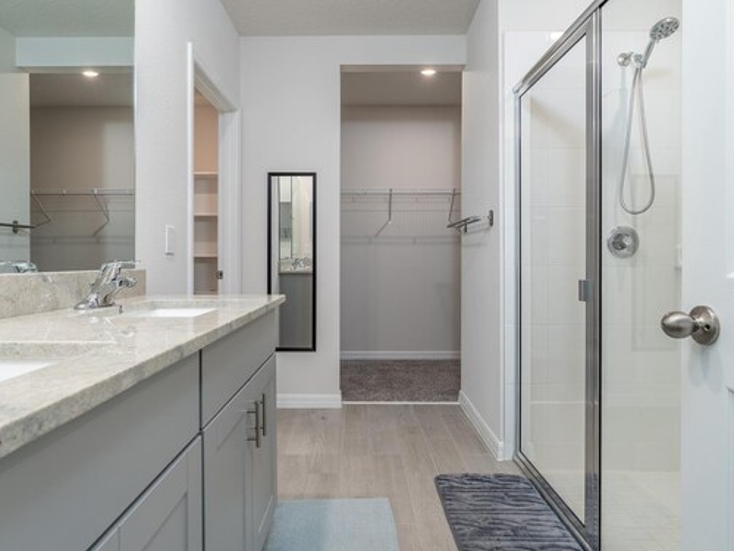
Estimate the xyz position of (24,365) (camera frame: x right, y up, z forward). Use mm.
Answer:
(-564, -147, 765)

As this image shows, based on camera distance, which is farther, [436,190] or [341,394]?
[436,190]

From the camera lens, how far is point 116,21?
1.59m

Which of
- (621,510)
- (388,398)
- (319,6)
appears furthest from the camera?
(388,398)

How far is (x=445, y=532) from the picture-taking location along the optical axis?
5.69 feet

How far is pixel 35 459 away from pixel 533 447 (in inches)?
84.0

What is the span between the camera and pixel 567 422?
6.13 ft

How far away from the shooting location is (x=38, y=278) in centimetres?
123

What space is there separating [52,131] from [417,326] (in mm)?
3861

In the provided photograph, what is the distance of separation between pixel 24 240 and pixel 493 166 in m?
2.05

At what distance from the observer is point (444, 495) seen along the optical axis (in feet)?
6.49

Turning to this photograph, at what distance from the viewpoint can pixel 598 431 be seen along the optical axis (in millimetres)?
1600

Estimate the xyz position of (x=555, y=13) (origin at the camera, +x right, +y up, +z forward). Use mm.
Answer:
(960, 1333, 2359)

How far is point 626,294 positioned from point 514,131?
3.60 feet

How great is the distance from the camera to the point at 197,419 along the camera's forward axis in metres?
0.91

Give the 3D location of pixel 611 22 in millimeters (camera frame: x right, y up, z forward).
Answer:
(819, 847, 1554)

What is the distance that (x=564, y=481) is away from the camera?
1876 millimetres

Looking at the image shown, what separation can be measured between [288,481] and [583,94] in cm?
202

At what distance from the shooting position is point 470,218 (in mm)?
2882

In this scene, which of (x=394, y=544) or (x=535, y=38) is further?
(x=535, y=38)

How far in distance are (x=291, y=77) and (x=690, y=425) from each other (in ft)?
9.94

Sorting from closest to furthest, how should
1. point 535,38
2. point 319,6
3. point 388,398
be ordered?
point 535,38, point 319,6, point 388,398
